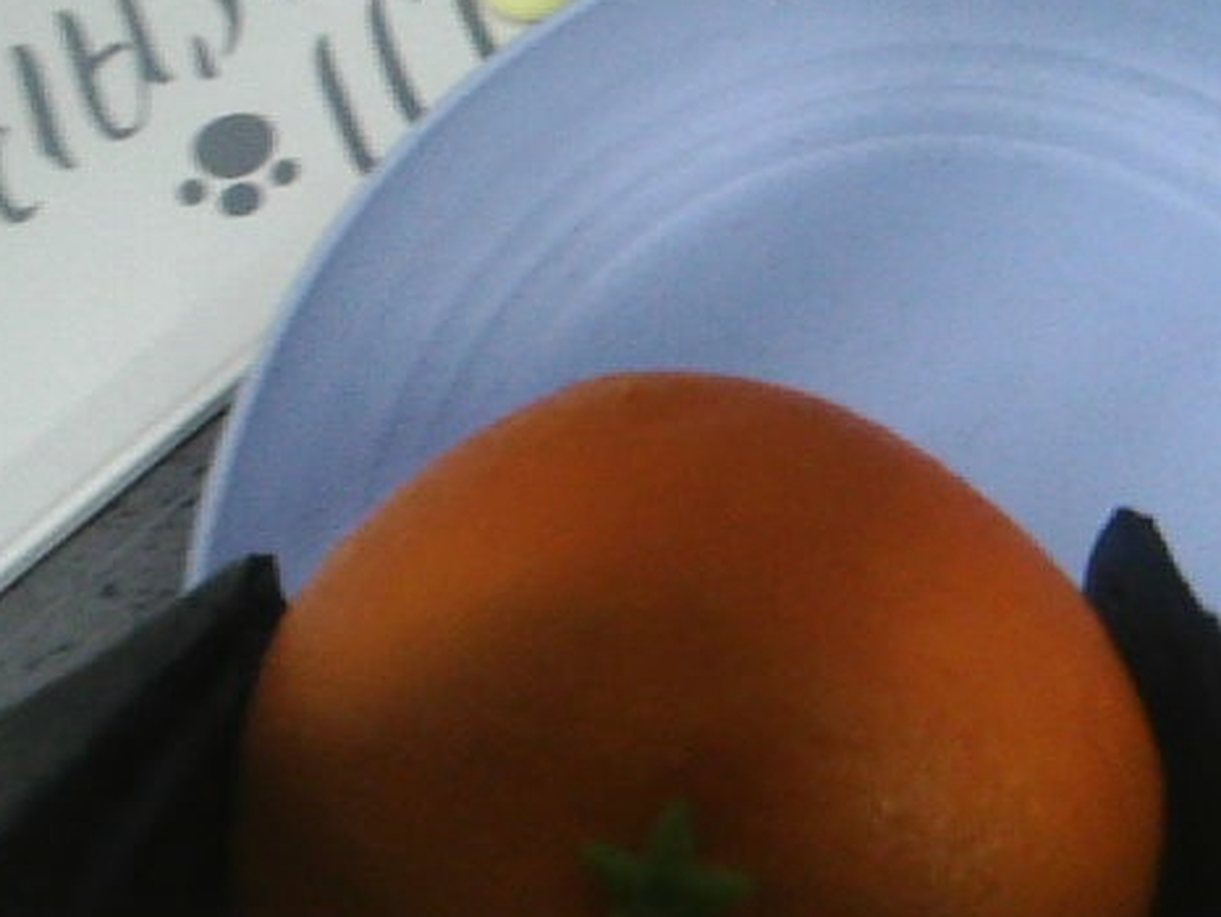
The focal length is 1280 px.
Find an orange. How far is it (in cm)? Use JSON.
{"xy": [700, 609], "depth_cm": 8.4}
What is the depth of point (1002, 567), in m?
0.092
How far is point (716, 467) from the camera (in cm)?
9.1
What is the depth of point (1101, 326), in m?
0.221
